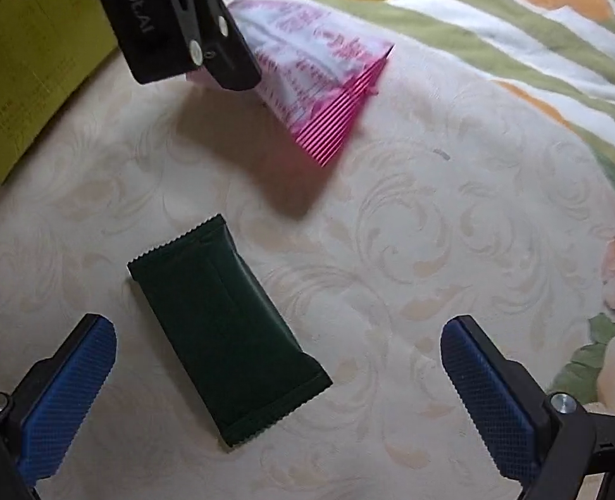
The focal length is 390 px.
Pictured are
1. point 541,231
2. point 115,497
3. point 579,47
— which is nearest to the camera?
point 115,497

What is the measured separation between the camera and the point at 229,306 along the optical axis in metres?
0.170

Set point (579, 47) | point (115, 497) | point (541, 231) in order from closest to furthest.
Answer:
point (115, 497) → point (541, 231) → point (579, 47)

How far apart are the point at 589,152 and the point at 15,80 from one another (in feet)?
1.149

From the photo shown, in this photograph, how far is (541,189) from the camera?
0.606 feet

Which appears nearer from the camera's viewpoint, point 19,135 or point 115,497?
point 115,497

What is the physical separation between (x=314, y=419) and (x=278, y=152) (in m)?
0.132

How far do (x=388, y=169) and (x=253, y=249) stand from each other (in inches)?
3.09

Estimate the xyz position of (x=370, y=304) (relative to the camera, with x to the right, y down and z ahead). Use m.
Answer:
(0.028, 0.025, 0.173)

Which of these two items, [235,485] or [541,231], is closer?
[235,485]

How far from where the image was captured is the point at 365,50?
0.199 m

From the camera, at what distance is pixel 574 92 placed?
41.1 centimetres

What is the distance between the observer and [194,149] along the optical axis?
199 millimetres

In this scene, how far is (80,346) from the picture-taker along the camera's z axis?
0.089m

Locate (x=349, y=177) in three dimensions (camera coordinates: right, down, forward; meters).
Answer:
(0.021, -0.036, 0.191)

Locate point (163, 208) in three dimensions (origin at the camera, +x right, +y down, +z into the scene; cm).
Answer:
(-7.4, -2.1, 19.0)

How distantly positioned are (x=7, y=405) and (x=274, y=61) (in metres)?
0.176

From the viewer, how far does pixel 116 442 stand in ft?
0.509

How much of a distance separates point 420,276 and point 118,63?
0.235 m

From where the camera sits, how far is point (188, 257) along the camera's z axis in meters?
0.177

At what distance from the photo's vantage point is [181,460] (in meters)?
0.154

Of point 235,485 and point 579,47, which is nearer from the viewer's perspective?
point 235,485

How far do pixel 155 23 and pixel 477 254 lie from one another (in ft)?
0.547
